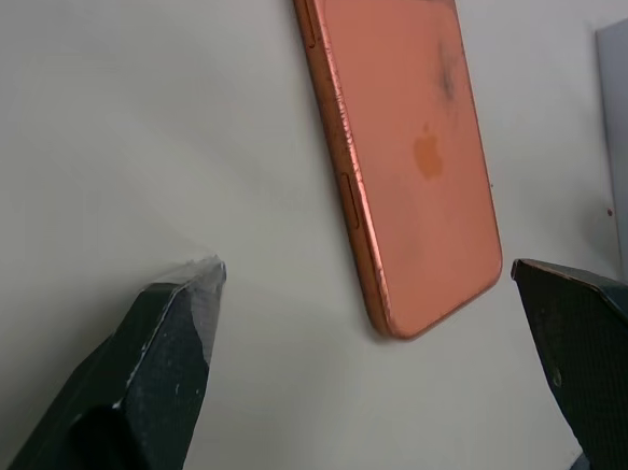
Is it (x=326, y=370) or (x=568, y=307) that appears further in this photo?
(x=326, y=370)

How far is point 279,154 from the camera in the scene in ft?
0.40

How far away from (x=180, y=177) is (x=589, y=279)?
0.09 meters

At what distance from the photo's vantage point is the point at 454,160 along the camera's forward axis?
0.15 metres

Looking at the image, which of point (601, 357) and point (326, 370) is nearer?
point (601, 357)

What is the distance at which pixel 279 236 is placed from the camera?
0.397 ft

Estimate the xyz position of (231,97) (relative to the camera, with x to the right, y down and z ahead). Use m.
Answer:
(-0.022, -0.036, 0.113)

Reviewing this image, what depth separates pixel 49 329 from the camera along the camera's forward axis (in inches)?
3.34

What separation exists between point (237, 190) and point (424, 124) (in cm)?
7.2

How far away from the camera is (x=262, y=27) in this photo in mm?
120

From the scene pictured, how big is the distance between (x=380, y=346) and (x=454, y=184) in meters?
0.06

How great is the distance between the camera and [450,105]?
155 mm

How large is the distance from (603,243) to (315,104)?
0.22m

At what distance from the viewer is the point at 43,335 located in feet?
0.28

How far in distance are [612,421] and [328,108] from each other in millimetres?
99

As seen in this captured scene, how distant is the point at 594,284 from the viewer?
71 mm

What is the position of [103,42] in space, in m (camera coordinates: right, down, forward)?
(-0.046, -0.042, 0.094)

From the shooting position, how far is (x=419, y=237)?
14.1 centimetres

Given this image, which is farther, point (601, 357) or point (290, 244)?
point (290, 244)

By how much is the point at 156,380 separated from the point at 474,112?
0.15m

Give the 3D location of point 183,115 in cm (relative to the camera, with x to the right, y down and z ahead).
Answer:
(-3.2, -2.9, 10.5)
